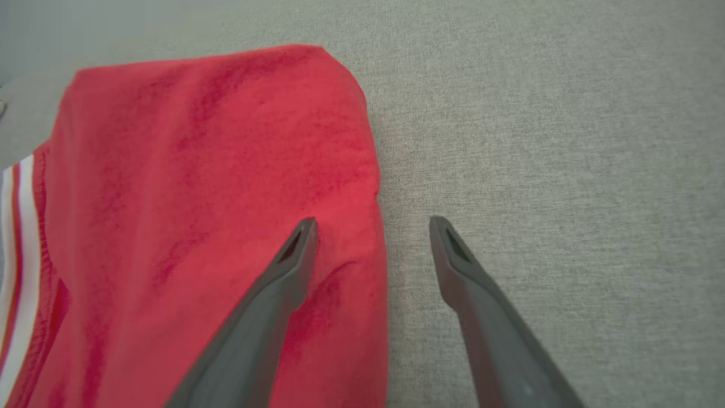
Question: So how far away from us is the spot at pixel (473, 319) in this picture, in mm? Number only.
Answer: 70

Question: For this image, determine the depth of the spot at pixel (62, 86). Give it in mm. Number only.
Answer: 293

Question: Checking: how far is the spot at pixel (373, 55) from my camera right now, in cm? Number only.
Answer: 19.7

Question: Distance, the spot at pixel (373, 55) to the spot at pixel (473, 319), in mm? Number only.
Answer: 186

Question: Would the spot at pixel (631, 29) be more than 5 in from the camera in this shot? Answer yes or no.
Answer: Yes

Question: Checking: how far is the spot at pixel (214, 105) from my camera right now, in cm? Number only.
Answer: 11.6

